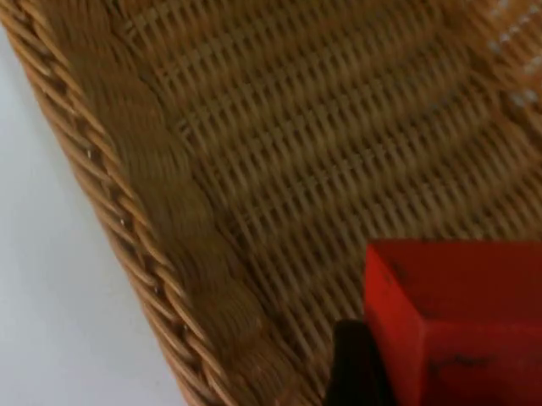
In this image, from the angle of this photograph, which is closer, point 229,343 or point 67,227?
point 229,343

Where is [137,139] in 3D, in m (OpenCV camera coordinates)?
(-0.050, -0.027, 0.190)

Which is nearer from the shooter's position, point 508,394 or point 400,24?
point 508,394

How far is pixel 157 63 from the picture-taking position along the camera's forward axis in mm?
223

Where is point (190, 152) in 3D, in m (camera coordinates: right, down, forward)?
(-0.034, -0.025, 0.214)

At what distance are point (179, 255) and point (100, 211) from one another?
1.07 inches

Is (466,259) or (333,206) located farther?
(333,206)

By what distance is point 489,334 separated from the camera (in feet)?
0.254

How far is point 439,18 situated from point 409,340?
0.185 metres

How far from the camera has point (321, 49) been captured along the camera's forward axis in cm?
22.5

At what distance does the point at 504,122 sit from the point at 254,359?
0.466 feet

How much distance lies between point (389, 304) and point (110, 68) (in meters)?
0.158

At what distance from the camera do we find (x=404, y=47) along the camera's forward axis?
0.226 metres

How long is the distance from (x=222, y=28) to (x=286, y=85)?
3.9cm

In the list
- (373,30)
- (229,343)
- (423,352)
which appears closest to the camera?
(423,352)

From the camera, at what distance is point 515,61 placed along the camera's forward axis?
0.707ft

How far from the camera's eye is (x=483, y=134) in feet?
0.720

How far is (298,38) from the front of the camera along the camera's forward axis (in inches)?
8.89

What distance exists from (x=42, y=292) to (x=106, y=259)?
0.028 metres

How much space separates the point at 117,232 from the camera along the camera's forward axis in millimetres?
155

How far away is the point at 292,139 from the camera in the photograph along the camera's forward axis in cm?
21.7

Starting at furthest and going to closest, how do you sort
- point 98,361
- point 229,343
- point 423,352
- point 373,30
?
point 373,30, point 98,361, point 229,343, point 423,352

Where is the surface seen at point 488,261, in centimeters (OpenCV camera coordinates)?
(4.0, 0.9, 9.8)
